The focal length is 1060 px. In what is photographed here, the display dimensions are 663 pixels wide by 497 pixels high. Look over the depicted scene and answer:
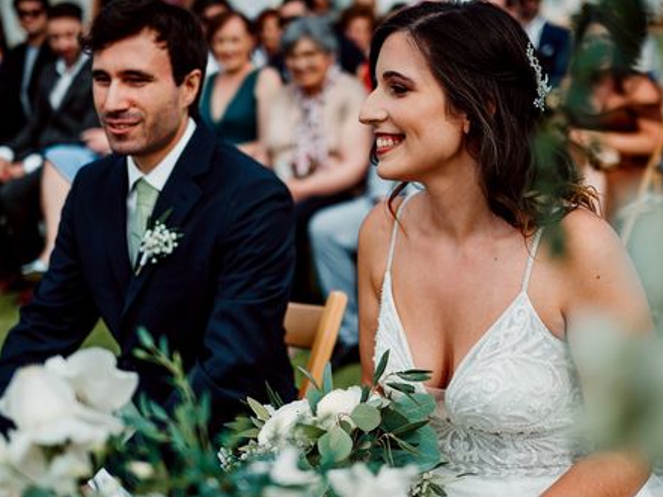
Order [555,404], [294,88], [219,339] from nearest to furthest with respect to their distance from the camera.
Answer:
1. [555,404]
2. [219,339]
3. [294,88]

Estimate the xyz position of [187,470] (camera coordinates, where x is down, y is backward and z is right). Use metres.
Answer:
(0.23, -1.12, -0.15)

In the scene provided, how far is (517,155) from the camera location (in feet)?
6.99

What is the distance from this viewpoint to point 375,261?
2.52m

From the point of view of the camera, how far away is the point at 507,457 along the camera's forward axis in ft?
7.23

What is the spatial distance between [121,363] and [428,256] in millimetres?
982

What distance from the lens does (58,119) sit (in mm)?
6947

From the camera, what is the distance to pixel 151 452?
3.77ft

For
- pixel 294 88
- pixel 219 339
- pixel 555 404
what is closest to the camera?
pixel 555 404

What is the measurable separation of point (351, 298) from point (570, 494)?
3869 mm

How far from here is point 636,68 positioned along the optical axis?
600 mm

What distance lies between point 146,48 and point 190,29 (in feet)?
0.54

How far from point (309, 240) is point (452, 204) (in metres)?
3.75

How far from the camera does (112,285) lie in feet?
9.50

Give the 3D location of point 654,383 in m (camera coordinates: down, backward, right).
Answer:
(0.08, -0.59, 0.18)

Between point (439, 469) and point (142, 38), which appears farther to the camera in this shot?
point (142, 38)

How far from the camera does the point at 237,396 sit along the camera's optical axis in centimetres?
269

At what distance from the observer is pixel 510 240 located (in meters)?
2.28

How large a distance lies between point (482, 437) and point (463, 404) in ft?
0.32

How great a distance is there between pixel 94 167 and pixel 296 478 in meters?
2.19

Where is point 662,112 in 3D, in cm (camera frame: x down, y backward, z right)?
(-10, -76, 24)

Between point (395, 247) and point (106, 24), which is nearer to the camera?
point (395, 247)

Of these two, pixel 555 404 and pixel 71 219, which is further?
pixel 71 219
